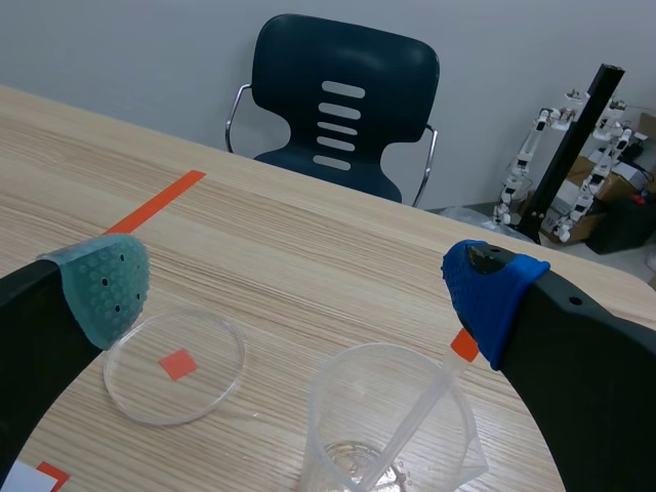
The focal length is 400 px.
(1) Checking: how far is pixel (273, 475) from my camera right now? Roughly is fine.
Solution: ~24 cm.
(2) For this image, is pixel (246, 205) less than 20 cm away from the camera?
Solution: No.
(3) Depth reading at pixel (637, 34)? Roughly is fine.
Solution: ~136 cm.
